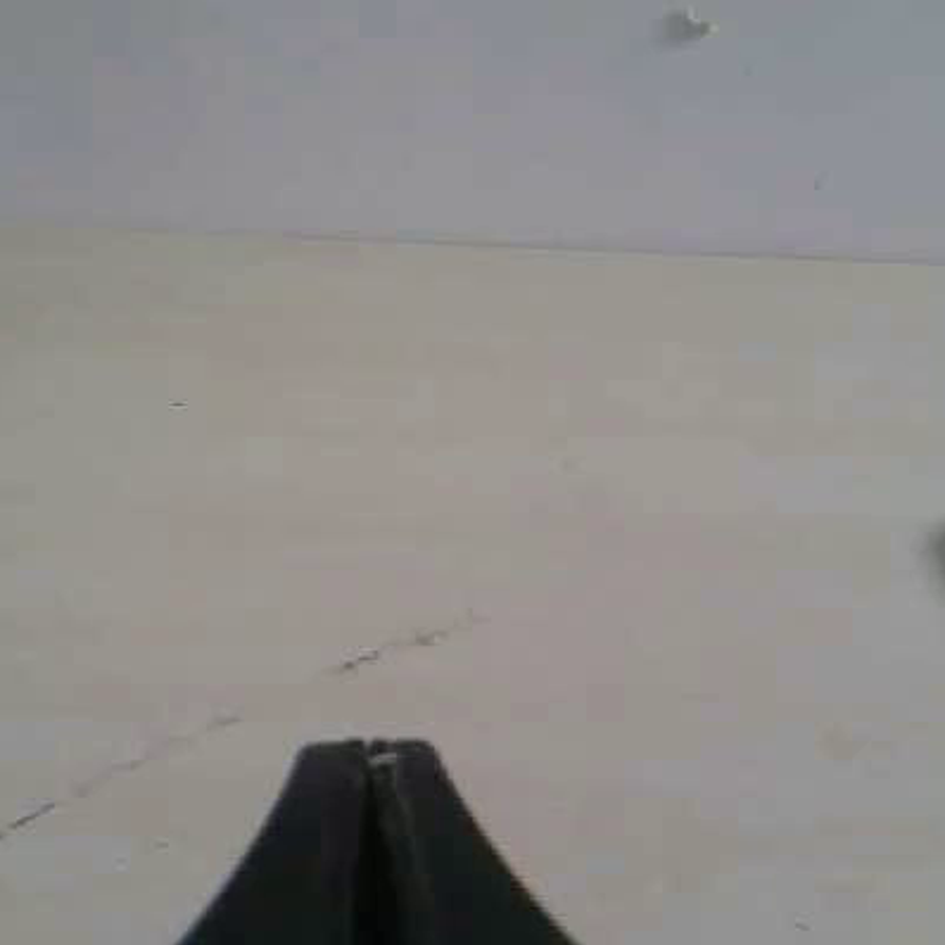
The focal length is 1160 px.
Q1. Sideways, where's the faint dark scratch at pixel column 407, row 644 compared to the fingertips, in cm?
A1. 1.6 right

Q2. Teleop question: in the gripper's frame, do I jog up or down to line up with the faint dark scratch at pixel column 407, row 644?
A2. down

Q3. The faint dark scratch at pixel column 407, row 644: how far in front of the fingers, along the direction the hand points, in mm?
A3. 246

